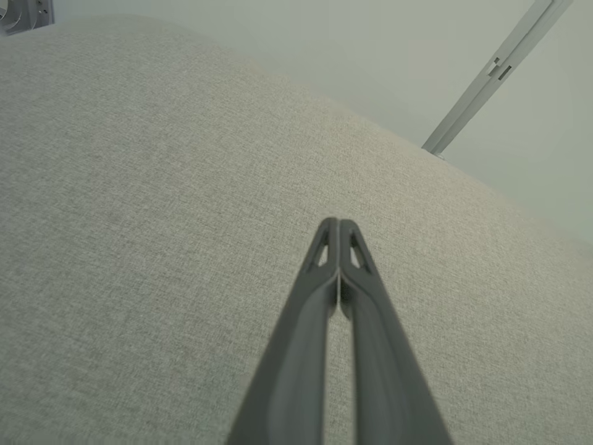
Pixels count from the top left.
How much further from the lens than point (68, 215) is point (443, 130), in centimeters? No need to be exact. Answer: 54 centimetres.
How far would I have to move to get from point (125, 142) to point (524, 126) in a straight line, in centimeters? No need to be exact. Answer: 84 centimetres.
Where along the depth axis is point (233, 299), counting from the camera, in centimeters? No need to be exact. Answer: 19 centimetres.
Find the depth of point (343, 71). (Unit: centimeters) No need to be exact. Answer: 66 centimetres.
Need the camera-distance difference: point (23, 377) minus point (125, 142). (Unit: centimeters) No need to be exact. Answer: -9 centimetres.
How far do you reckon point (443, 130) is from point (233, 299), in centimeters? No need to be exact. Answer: 72 centimetres.
